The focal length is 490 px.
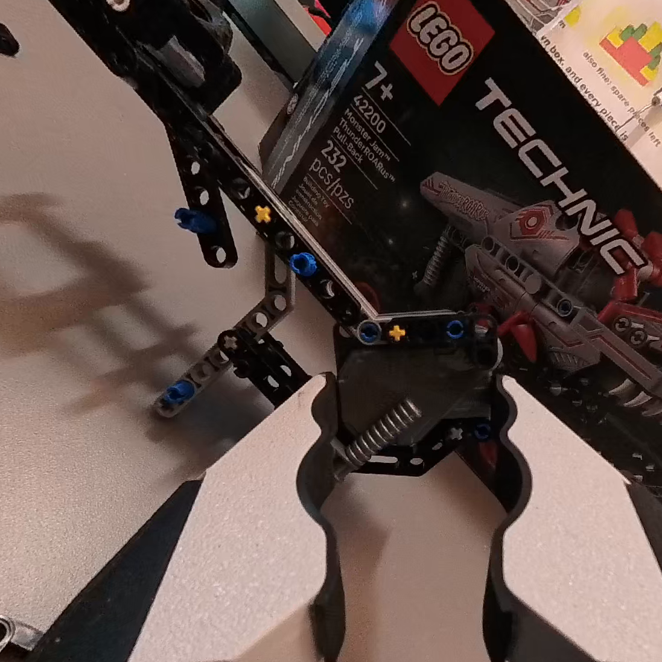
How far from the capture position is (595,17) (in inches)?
11.52

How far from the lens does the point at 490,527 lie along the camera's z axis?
0.703ft

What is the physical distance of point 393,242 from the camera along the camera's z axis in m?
0.227

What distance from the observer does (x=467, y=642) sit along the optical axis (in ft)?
0.533

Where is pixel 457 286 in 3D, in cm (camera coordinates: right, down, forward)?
(5.8, -1.8, 21.5)

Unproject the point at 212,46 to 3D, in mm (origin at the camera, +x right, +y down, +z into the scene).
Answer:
(-25, -65, 138)

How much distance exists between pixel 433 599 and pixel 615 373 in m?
0.119

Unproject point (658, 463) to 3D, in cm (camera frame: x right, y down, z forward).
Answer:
(14.3, 5.7, 18.4)

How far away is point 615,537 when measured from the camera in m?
0.068

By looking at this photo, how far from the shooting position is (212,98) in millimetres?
144

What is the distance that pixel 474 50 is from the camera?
0.191 metres

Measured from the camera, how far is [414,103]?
0.207m

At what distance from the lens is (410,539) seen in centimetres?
18.3
